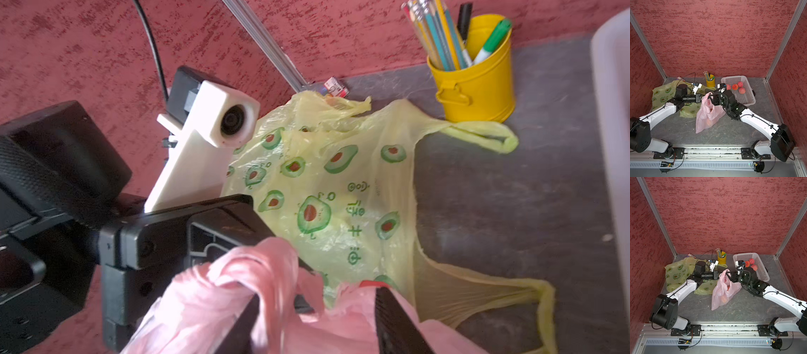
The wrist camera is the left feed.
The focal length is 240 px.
<question>camera to the yellow cup at 474,81 distance pls</question>
<answer>The distance between the camera and the yellow cup at 474,81 comes out to 11.7 in.</answer>
<question>Looking at the image, how far left or right of the fingertips is the yellow cup at 474,81?</question>
<answer>The left-right offset of the yellow cup at 474,81 with respect to the end effector is 7.6 in right.</answer>
<question>wrist cam says up or down from the tool axis for the yellow cup at 474,81?</question>
<answer>In the wrist camera image, pointing straight at the yellow cup at 474,81 requires the gripper to move up.</answer>
